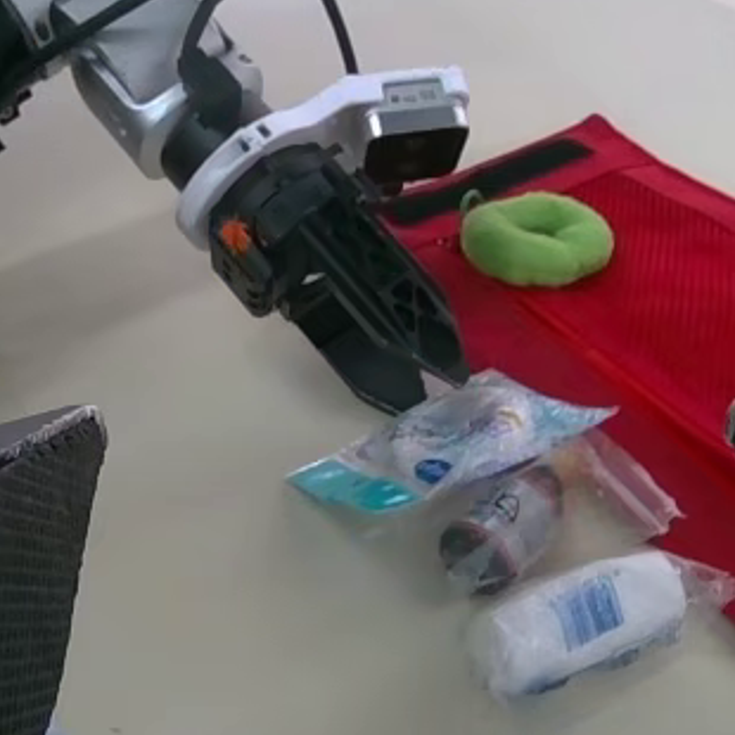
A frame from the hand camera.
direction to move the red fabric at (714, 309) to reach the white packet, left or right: left
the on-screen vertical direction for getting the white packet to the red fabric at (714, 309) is up
